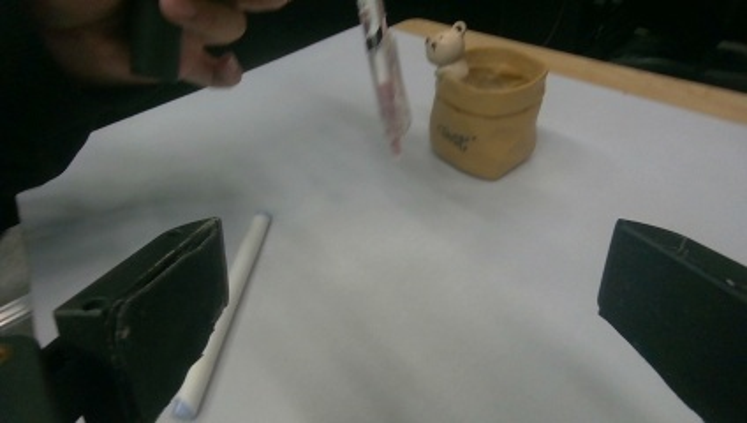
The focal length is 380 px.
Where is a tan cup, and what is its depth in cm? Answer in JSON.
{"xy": [487, 103], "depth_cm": 25.5}
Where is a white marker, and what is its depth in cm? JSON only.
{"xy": [187, 400], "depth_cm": 19.3}
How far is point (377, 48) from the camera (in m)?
0.18
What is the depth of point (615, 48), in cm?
172.7
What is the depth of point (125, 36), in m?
0.20
